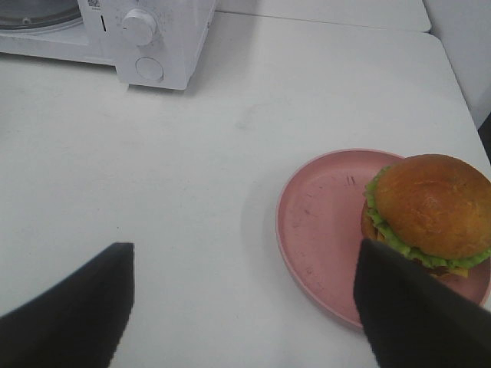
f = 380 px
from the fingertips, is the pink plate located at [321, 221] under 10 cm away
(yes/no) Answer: no
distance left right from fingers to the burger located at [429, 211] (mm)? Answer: right: 155 mm
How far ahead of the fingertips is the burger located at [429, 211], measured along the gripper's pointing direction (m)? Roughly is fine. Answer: approximately 0.18 m
